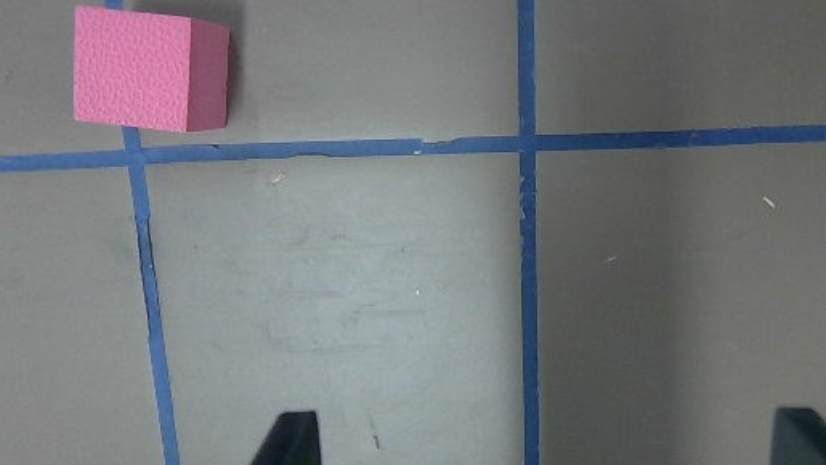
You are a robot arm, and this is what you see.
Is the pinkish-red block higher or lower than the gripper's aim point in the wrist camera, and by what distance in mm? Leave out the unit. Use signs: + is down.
-77
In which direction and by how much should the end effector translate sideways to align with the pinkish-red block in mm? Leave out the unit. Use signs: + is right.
-193
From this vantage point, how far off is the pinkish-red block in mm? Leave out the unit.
387
